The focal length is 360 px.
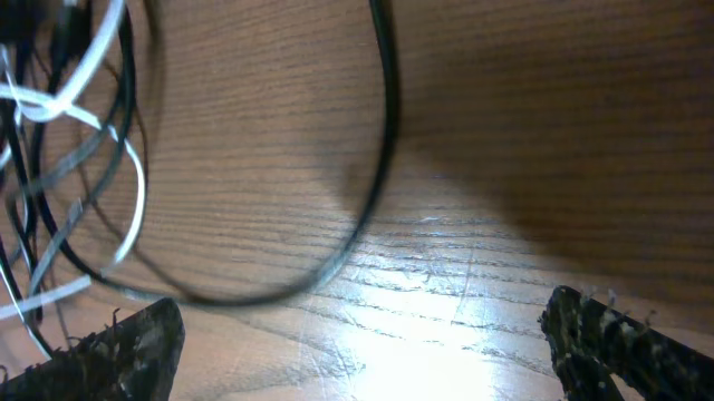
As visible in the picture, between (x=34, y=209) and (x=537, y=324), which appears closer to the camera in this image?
(x=537, y=324)

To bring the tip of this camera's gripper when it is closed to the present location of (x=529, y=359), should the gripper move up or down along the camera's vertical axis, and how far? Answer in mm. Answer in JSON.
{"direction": "down", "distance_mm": 21}

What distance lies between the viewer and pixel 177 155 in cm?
17.5

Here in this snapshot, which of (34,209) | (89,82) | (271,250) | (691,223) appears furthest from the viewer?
(34,209)

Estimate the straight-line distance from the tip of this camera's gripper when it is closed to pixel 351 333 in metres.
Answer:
0.059

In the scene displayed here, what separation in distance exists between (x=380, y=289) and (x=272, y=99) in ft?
0.293

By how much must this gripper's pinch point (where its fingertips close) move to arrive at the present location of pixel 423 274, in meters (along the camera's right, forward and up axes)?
(0.026, 0.041, 0.007)

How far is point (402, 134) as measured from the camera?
132 millimetres

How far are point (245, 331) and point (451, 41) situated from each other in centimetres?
15.2

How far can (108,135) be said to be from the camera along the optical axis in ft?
0.628

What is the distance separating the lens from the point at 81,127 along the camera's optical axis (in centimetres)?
19.9

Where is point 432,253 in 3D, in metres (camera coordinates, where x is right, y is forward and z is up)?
(0.029, 0.133, -0.020)

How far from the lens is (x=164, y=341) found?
0.282 ft

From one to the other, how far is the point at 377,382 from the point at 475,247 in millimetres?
70

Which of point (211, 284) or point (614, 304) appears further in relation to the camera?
point (211, 284)

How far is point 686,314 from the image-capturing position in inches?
4.18

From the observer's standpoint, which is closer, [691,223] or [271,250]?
[691,223]

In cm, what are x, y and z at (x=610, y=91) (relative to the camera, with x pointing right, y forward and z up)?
(7.7, 10.7, 3.2)

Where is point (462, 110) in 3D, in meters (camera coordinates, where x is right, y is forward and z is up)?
(0.037, 0.124, 0.030)

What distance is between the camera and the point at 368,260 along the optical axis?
143mm

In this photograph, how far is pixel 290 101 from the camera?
148 mm

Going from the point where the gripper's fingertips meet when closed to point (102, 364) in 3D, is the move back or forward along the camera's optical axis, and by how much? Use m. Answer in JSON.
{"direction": "back", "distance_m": 0.029}

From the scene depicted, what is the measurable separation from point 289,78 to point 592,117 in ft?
0.356

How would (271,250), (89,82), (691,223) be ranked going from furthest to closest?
(89,82)
(271,250)
(691,223)

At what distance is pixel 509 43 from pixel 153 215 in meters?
0.178

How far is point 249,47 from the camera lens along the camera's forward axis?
0.153 m
